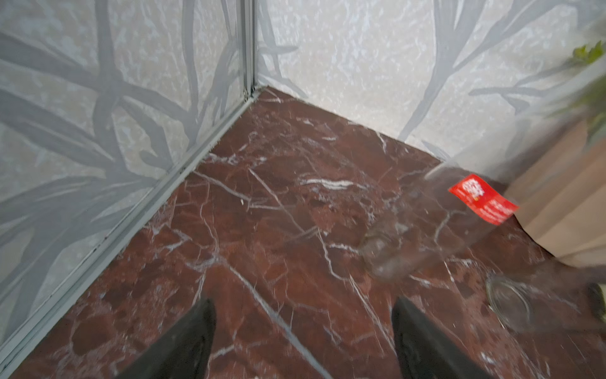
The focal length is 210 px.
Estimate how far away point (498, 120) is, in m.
0.416
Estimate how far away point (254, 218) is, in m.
0.320
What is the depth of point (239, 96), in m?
0.529
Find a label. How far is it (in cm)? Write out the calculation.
Location: (472, 190)
Edge pixels: (459, 181), (507, 218)
Span in pixels = sqrt((507 - 459)^2 + (218 - 181)^2) = 61 px
Actual span: about 4.7 cm
Depth = focal length * actual span / span in pixels = 210 * 4.7 / 61 = 16.2 cm
